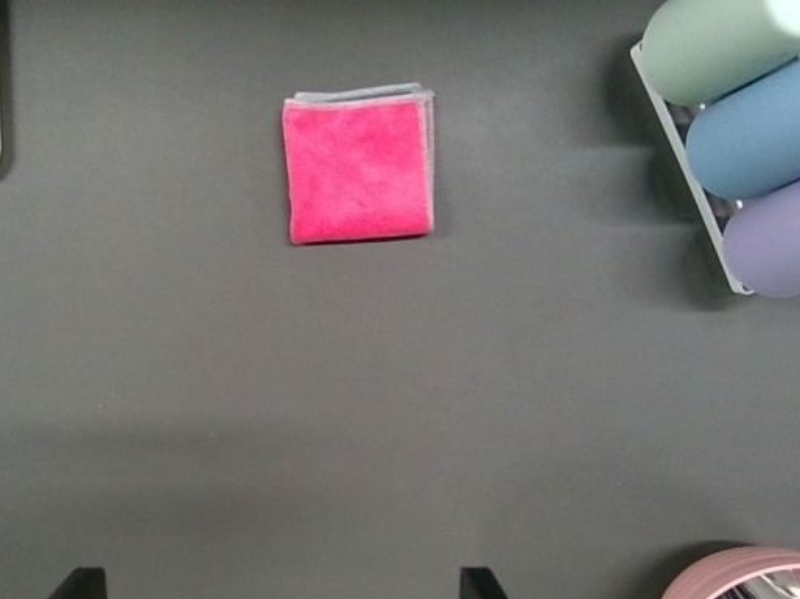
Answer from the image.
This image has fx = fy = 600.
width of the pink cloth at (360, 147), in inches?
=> The pink cloth at (360, 147): about 5 in.
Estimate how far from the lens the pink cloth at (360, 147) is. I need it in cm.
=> About 50 cm.
